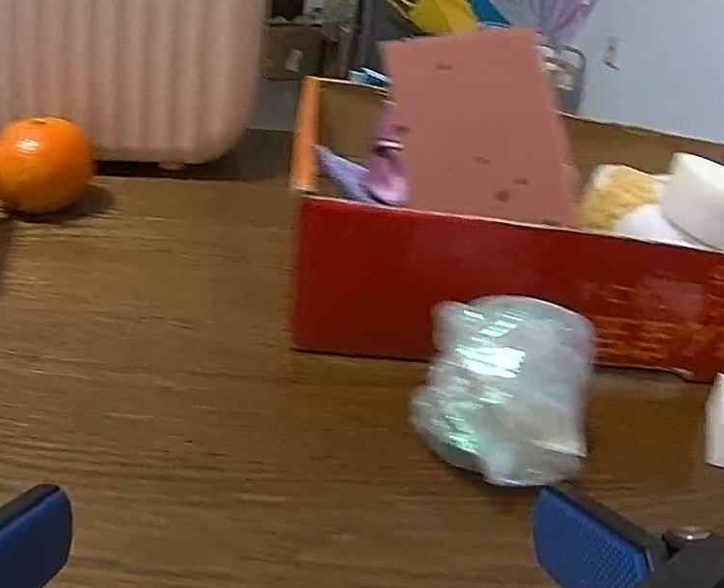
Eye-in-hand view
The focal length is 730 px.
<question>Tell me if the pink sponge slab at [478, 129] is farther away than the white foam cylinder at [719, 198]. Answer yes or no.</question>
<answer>no</answer>
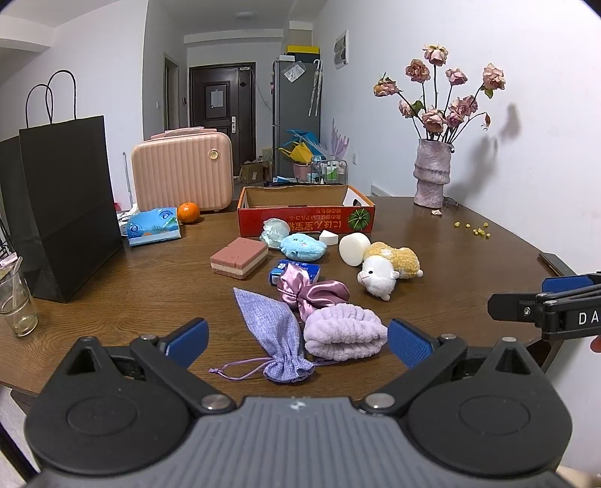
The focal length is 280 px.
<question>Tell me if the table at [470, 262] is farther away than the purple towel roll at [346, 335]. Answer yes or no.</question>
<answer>yes</answer>
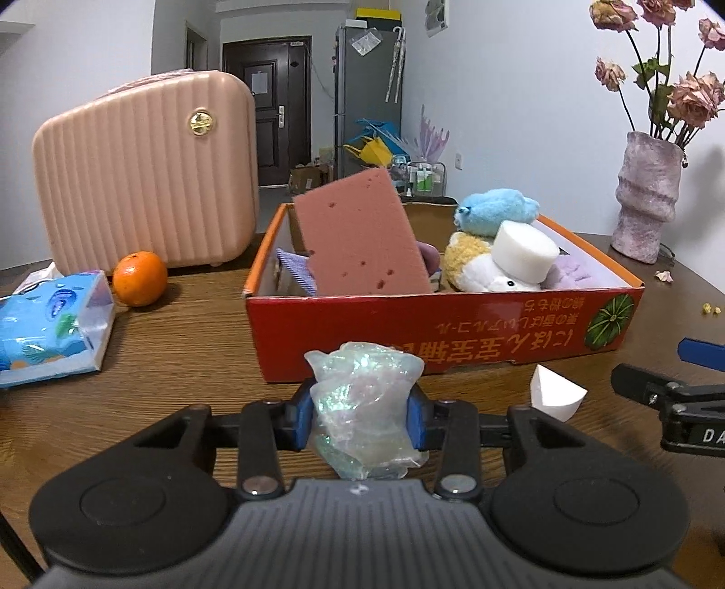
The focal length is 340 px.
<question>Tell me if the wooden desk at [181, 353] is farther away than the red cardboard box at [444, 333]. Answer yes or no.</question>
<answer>yes</answer>
